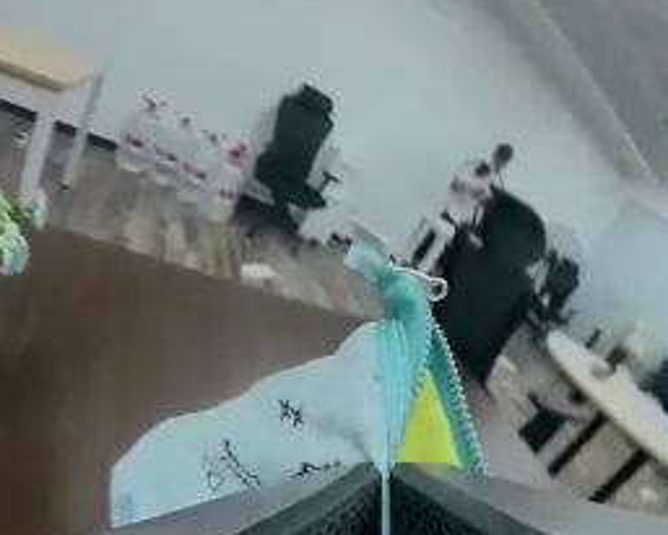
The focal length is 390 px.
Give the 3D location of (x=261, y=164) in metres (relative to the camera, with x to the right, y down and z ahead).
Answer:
(-0.561, -0.784, 2.958)

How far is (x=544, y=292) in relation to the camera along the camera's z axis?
4.628 metres

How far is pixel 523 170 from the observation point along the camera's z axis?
4223mm

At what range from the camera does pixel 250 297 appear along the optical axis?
63.9 cm

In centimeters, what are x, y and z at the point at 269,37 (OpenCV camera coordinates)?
(-53.5, -179.8, 284.1)

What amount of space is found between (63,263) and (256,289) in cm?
30.0

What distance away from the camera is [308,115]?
3042mm

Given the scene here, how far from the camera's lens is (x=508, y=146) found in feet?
11.180

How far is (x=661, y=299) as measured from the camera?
160.75 inches

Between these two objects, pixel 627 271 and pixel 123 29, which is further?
pixel 627 271

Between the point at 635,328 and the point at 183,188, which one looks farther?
the point at 635,328

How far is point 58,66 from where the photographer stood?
127.5cm

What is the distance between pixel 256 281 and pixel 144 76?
6.094 ft

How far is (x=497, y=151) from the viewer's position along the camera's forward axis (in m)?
3.447

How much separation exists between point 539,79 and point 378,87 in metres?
1.911

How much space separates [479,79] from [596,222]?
3.208 metres

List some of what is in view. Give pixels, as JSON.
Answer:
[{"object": "pouch", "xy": [287, 437]}]

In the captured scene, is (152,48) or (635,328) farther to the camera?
(635,328)
